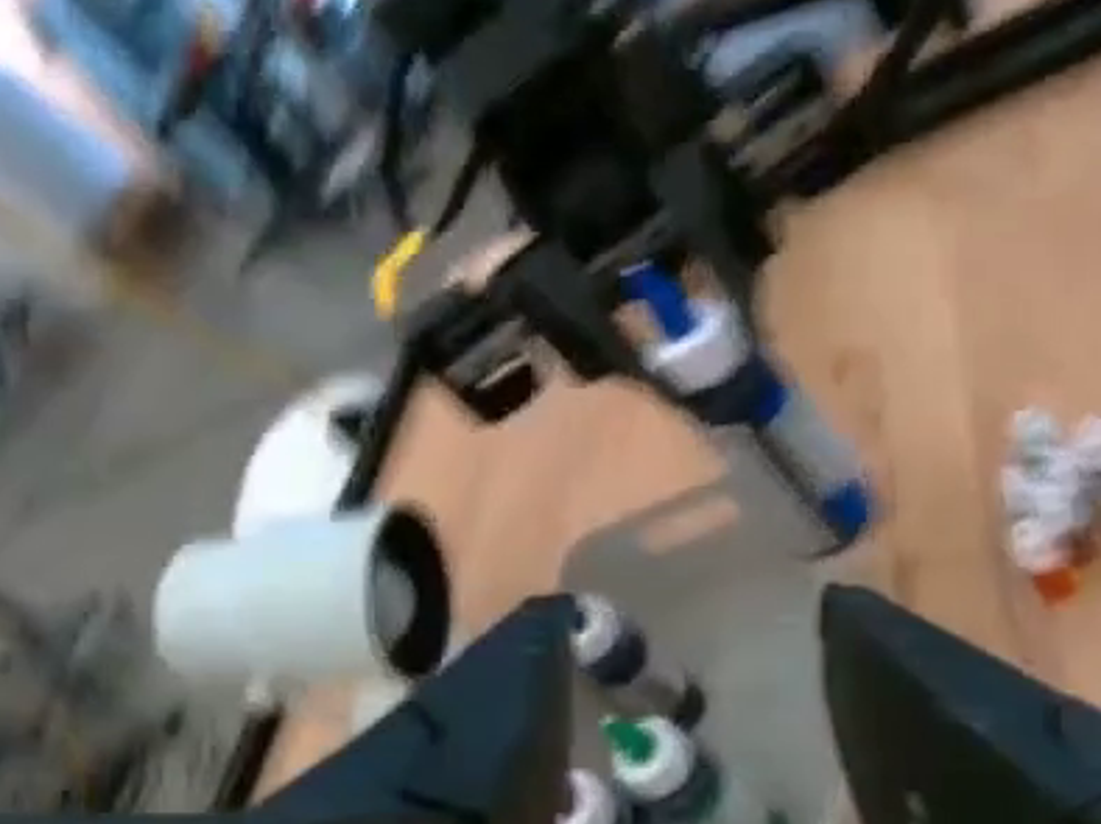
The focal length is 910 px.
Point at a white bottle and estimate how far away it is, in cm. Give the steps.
Location: (688, 791)
Edge pixels: (666, 823), (716, 763)
Size in pixels = √((716 - 666)² + (823 - 763)²) = 78 px
Real size ≈ 3.1 cm
Depth = focal length × real size / size in pixels = 910 × 3.1 / 78 = 36.2 cm
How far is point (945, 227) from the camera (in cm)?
60.2
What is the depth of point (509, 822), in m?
0.071
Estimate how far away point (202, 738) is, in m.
2.351
